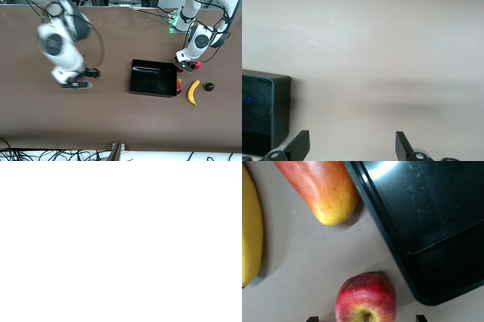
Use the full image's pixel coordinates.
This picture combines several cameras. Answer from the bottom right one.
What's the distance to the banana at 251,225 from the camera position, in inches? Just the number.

7.2

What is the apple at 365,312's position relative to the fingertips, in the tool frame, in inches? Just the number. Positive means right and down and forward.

(-0.1, -0.3, -0.1)

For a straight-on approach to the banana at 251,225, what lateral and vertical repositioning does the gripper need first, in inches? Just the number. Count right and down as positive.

(-5.3, -3.8)

